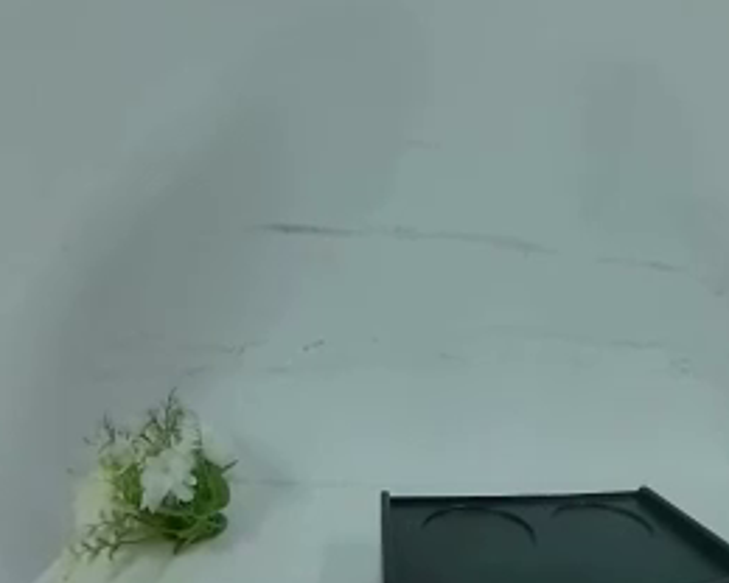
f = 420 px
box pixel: column 548, row 545
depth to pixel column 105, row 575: 30 cm.
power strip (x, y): Not in this picture.
